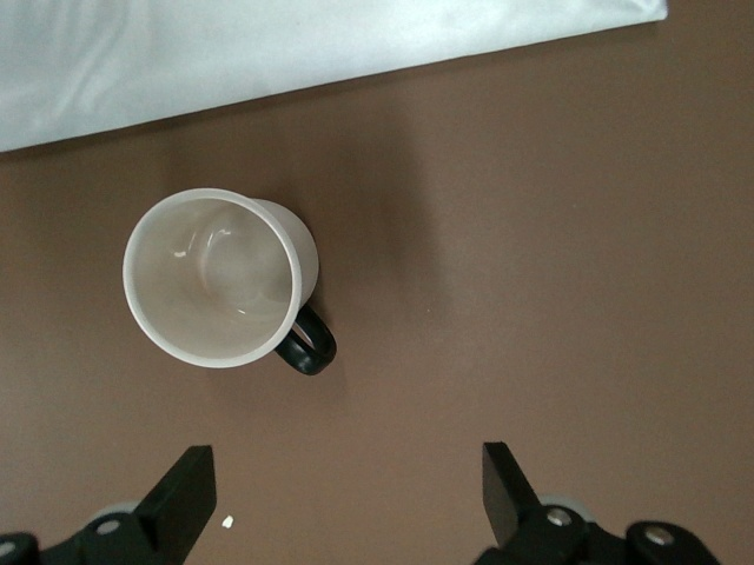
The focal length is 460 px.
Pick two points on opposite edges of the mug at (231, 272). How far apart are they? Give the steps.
Real size ≈ 9.2 cm
Edge pixels: (225, 367), (237, 194)
Apparent size = √((237 - 225)² + (367 - 194)²) = 173 px
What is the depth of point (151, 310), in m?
0.252
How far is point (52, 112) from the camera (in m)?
0.310
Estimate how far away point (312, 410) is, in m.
0.337
